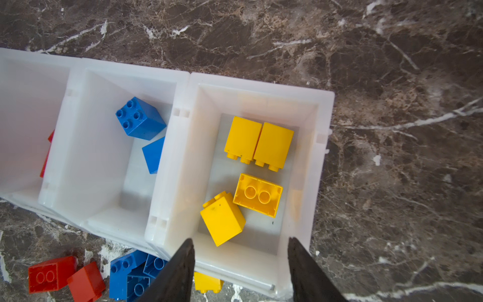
Q1. If the yellow lego at column 257, row 194 and the studded blue brick at column 139, row 118 were packed into a tray keeping their left-to-right order from the photo, which end would the studded blue brick at column 139, row 118 go in, right or left?
A1. Left

Q2. If tape were laid horizontally from the left edge of the picture, which would it reach using less tape, the yellow lego at column 257, row 194 or the studded blue brick at column 139, row 118?
A2. The studded blue brick

Q3. If the photo were flipped upside down, which of the studded blue brick at column 139, row 118 or the yellow lego at column 257, row 194 would end up nearer the top edge?
A3. The yellow lego

